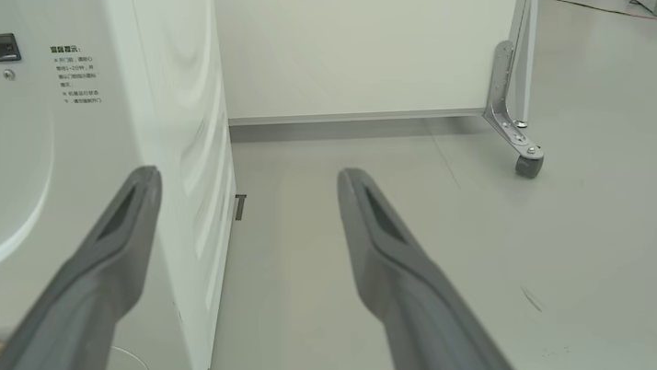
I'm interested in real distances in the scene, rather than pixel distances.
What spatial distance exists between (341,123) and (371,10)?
12.80 inches

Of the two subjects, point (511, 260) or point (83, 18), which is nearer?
point (83, 18)

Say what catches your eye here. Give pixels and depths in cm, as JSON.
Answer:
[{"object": "black castor", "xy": [527, 162], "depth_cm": 97.5}]

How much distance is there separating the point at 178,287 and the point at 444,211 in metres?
0.58

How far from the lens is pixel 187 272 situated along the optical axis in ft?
1.56

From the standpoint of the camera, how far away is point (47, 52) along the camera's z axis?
27.5cm

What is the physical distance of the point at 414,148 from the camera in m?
1.07

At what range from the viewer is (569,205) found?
0.92 meters

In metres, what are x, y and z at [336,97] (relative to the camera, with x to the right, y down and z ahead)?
(0.015, -0.190, 0.989)

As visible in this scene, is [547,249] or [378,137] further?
[378,137]

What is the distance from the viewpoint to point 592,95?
4.237 ft

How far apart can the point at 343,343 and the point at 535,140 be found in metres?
0.70

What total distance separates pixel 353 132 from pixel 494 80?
0.32 metres

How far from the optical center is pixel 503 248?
32.38 inches

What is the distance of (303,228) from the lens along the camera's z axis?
839 mm

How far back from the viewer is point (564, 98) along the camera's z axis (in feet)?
4.19

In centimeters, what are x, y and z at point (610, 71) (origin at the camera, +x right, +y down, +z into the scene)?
(78.4, -32.6, 142.1)
